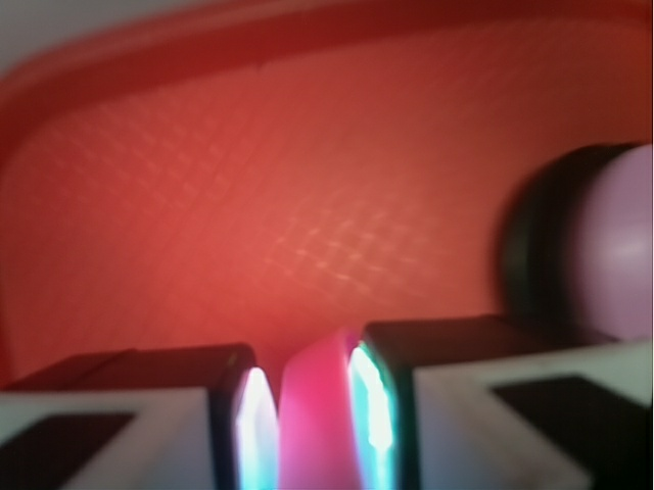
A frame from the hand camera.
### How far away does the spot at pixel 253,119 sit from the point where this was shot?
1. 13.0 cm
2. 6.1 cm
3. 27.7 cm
1.

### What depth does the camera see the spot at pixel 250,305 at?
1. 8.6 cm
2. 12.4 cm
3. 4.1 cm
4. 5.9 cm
2.

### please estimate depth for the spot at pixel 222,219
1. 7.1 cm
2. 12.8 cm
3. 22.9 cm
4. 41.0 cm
2.

